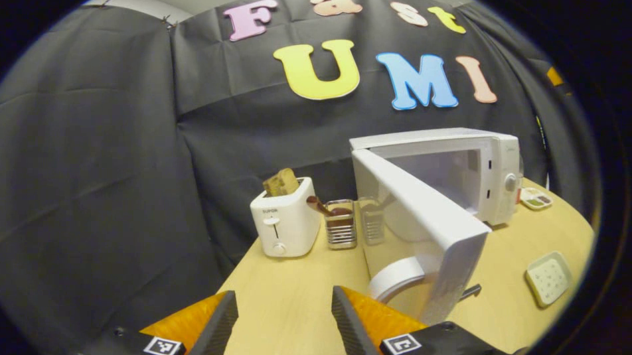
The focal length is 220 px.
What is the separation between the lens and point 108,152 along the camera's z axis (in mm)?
422

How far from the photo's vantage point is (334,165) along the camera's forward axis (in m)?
0.83

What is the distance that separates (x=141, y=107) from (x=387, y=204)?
2.847ft

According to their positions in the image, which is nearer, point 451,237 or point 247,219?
point 451,237

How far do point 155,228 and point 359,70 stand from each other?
107.1cm

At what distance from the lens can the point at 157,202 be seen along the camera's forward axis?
0.59 m

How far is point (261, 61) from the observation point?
2.566 ft

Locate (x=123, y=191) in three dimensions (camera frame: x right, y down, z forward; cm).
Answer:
(-60.3, 3.1, 46.4)

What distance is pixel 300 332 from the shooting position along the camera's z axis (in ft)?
0.87

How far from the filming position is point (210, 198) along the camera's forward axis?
83.4 centimetres

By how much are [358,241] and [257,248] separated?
0.30m

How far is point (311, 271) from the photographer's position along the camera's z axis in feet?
1.48

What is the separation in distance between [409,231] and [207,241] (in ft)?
2.90

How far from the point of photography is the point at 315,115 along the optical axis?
81.3 centimetres

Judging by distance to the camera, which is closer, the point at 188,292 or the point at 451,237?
the point at 451,237

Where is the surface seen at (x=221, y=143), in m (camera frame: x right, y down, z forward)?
(-0.385, -0.168, 0.807)

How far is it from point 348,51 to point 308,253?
922 mm

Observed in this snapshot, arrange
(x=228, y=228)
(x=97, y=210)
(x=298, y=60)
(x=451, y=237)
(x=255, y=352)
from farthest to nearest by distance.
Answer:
(x=228, y=228), (x=298, y=60), (x=97, y=210), (x=255, y=352), (x=451, y=237)

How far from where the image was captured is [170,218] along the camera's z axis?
2.078 feet

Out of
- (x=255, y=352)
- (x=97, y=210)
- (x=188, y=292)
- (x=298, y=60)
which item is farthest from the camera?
(x=298, y=60)

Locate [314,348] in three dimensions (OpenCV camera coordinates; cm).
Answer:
(1.3, 29.8, 22.7)

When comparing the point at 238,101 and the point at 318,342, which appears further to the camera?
the point at 238,101

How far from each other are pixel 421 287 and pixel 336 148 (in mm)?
738
